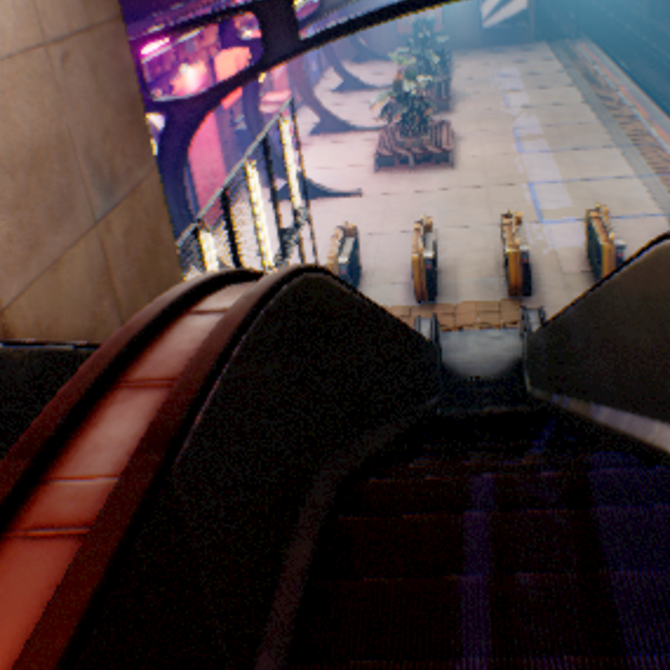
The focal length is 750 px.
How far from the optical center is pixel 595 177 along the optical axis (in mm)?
21824

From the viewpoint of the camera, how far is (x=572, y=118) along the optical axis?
1074 inches

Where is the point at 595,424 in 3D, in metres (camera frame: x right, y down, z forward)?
(1.85, 0.60, 5.25)

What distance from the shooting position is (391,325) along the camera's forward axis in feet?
20.7

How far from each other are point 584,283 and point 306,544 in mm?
14948

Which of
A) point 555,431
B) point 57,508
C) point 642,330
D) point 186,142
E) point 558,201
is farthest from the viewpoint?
point 558,201

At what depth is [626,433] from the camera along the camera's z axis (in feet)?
13.6

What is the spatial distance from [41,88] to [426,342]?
6.33 meters

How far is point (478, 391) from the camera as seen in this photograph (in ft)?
45.2

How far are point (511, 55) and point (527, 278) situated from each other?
27.2 m

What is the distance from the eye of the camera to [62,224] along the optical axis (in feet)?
19.8

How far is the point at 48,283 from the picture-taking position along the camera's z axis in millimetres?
5866

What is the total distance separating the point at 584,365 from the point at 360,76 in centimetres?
3513

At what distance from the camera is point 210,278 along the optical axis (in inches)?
117

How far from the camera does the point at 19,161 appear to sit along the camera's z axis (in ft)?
18.0

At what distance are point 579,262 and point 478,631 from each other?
16.1 meters

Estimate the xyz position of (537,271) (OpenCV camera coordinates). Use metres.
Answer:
(4.82, -1.56, 17.30)

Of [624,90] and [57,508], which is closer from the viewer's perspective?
[57,508]

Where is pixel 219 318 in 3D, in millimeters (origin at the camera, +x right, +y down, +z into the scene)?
(-372, -74, 2597)

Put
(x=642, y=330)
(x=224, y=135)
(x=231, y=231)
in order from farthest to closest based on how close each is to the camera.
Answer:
1. (x=224, y=135)
2. (x=231, y=231)
3. (x=642, y=330)

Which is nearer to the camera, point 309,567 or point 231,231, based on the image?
point 309,567

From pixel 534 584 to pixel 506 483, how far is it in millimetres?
700
